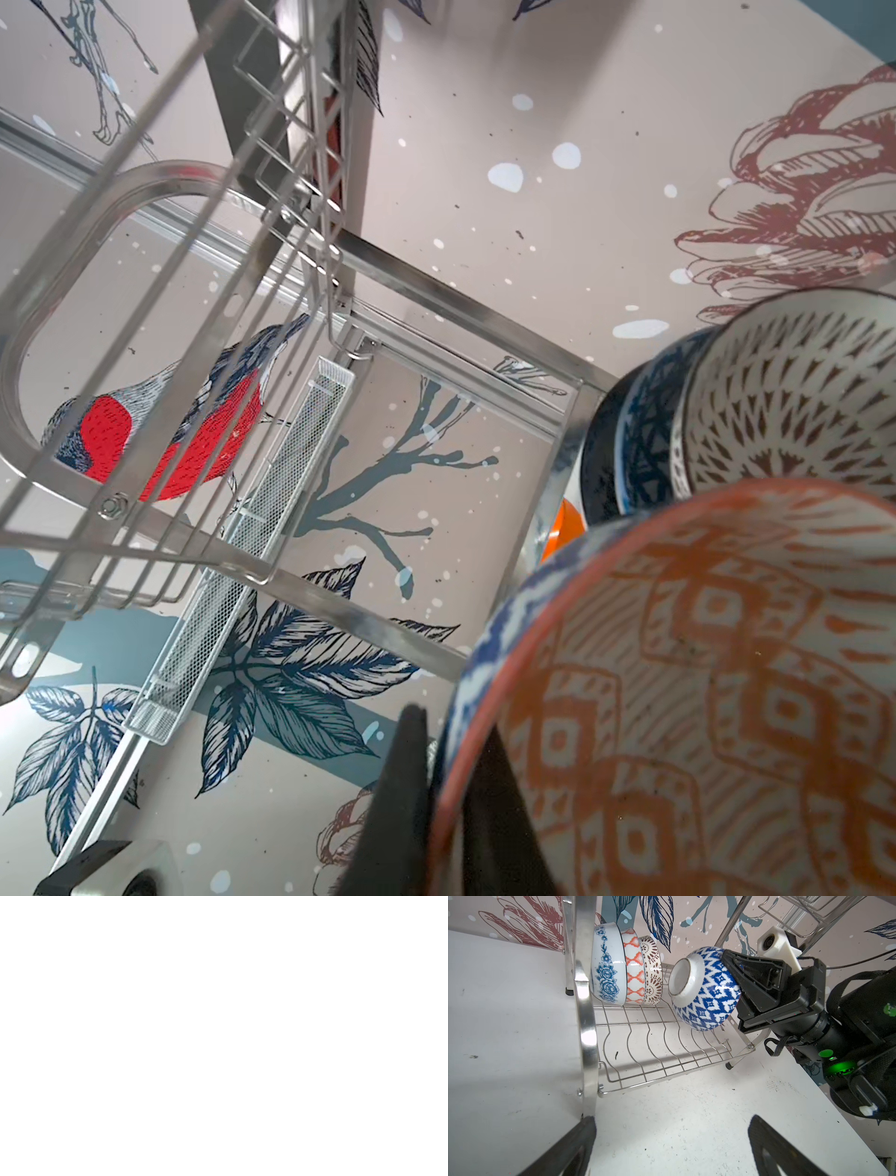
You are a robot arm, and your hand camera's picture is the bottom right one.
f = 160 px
**Distance of the blue bowl at 709,993 from camera < 40 centimeters? Reply YES or NO.**
YES

**Distance of the dotted bowl at 654,973 from camera < 17 centimeters? Reply YES or NO.**
NO

**Distance of the spot at pixel 774,977 from camera < 40 centimeters? Reply YES or NO.**
YES

**Distance of the spot at pixel 647,1100 from camera < 60 centimeters? Reply YES or NO.**
YES

**Distance of the spot at pixel 549,934 from camera < 23 centimeters? Reply YES or NO.**
NO

**Distance of the spot at pixel 519,983 from camera < 20 centimeters? Reply YES or NO.**
NO

**Is the distance from the camera to the spot at pixel 743,960 smaller than the distance from the camera to the spot at pixel 631,1057? Reply YES or NO.**
YES

